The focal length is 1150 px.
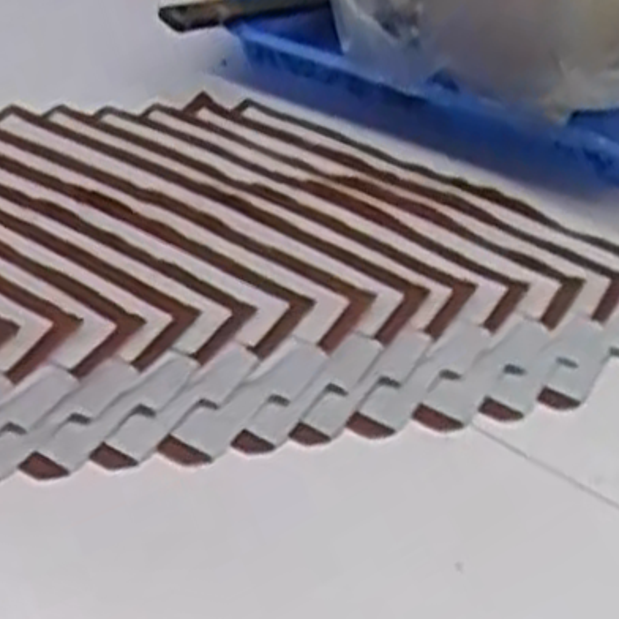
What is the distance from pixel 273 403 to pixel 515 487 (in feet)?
0.33

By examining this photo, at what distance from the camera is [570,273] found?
560 millimetres

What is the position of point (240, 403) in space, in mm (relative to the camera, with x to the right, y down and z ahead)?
(-28, 38, 472)

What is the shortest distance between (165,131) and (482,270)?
189mm

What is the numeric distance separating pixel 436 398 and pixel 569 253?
5.09 inches

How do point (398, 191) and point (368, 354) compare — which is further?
point (398, 191)

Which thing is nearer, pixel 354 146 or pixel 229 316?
pixel 229 316

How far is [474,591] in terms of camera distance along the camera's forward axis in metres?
0.42

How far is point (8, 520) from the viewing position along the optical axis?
16.53 inches

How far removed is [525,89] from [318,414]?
247 mm

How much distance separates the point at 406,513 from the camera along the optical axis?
44.3 cm

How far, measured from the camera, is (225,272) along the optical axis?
52.2cm

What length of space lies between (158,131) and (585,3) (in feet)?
0.76

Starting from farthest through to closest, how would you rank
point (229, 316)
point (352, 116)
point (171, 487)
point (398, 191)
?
point (352, 116) > point (398, 191) > point (229, 316) > point (171, 487)

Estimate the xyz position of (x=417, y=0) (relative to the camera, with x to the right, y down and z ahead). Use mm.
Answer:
(57, -163, 609)

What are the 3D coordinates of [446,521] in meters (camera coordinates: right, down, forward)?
(0.051, 0.080, 0.444)

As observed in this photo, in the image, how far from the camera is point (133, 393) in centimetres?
46.8

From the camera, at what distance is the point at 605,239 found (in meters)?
0.59

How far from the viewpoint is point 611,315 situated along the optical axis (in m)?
0.54

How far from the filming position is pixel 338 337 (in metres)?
0.50

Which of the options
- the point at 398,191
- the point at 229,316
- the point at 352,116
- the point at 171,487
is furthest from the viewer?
the point at 352,116

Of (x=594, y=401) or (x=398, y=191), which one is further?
(x=398, y=191)

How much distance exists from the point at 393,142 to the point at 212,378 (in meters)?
0.21
